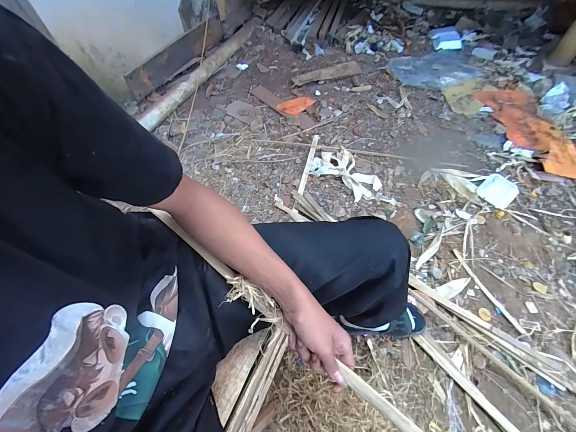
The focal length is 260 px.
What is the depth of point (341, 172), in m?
1.15
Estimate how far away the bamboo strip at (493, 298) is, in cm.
86.8
